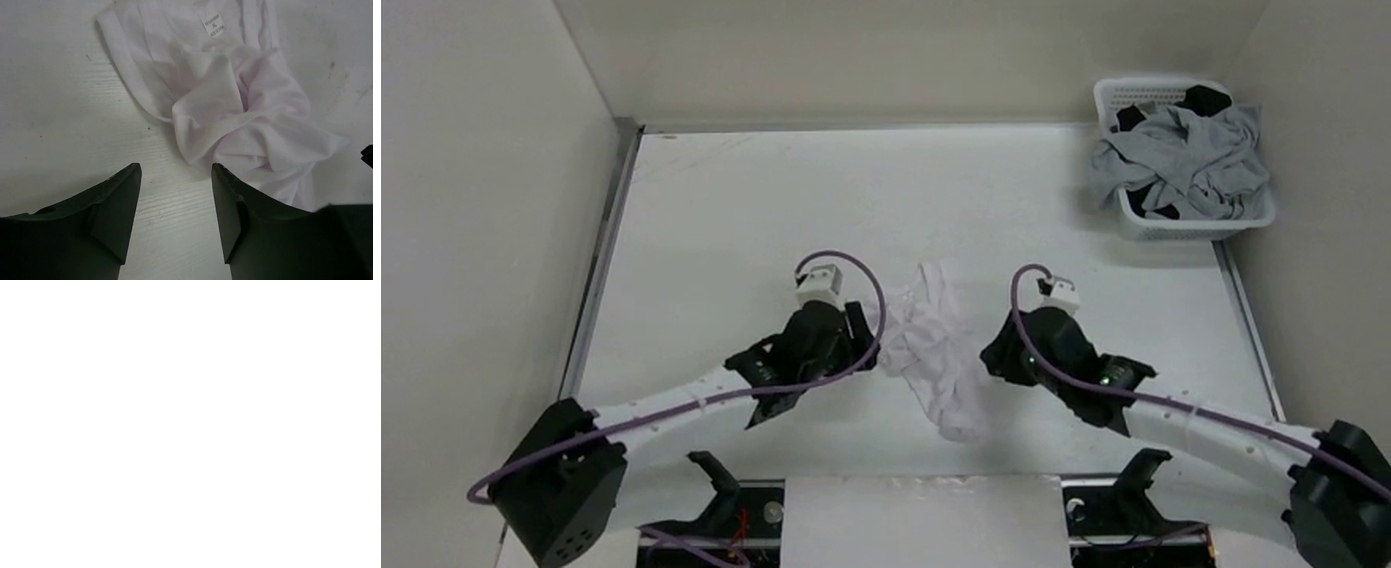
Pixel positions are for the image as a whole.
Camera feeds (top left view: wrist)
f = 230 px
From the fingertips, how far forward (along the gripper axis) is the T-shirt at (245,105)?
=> Along where the gripper points, the separation between its tips and the T-shirt at (245,105) is 0.069 m.
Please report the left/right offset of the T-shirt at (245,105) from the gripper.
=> The arm's lateral step to align the jaws with the T-shirt at (245,105) is 0.060 m right.
